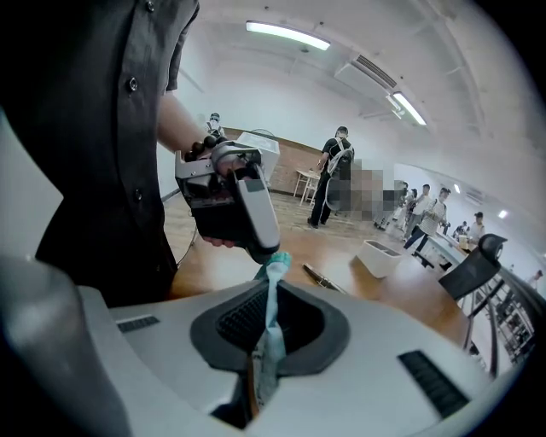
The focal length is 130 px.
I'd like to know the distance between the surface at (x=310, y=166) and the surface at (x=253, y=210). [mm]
3475 mm.
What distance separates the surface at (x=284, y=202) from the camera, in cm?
296.0 cm.
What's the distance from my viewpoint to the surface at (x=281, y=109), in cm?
245.8 cm.
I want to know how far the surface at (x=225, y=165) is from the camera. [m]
0.150 m.
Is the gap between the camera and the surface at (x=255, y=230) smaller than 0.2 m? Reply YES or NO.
YES.
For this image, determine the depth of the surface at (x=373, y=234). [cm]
250.1 cm.
